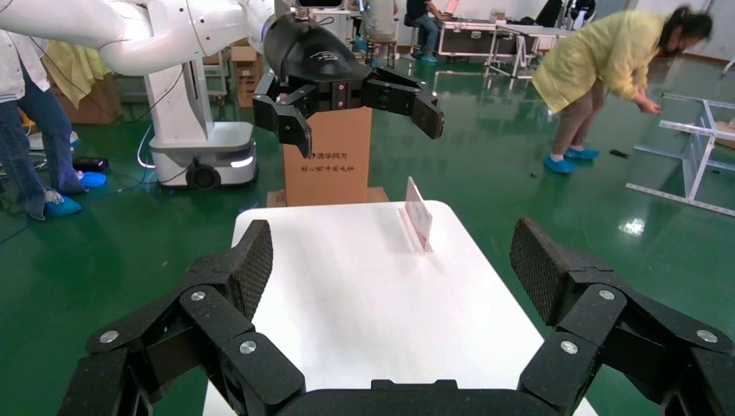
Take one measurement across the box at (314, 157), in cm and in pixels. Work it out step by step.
Physical size ≈ 34.1 cm
Opposite edges: (284, 159), (369, 154)
Size in pixels = √((369 - 284)² + (159 - 154)²) = 85 px
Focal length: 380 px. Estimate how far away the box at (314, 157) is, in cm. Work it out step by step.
Depth = focal length · physical size / size in pixels = 380 · 34.1 / 85 = 152.4 cm
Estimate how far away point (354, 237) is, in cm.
91.2
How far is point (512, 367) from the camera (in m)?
0.62
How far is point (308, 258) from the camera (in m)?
0.85
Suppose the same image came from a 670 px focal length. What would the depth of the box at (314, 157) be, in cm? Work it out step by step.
Depth = focal length · physical size / size in pixels = 670 · 34.1 / 85 = 268.8 cm
